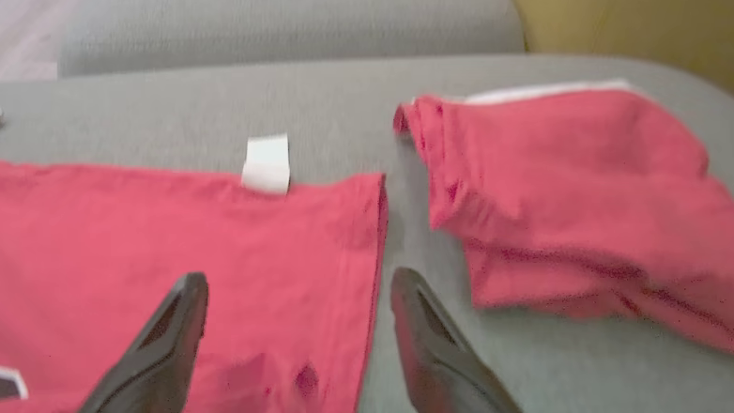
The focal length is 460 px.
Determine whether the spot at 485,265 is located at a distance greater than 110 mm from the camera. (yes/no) Yes
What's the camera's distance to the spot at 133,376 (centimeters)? About 7.2 cm
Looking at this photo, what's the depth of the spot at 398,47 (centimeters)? About 52.6 cm
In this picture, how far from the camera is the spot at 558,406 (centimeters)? About 18.7 cm
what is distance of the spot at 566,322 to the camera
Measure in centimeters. About 21.4 cm
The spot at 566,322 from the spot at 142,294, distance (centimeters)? About 19.1 cm
